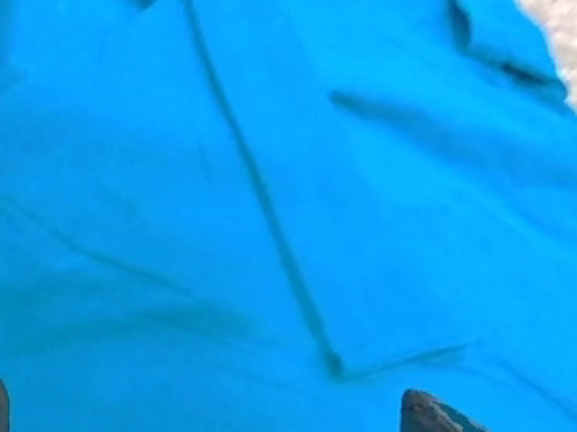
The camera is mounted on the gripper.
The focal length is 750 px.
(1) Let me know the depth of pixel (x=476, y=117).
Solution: 36.5 cm
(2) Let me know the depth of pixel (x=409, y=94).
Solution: 34.4 cm
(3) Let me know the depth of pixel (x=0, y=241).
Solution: 22.3 cm
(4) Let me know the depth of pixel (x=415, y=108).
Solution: 34.3 cm
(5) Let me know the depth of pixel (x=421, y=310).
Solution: 30.8 cm
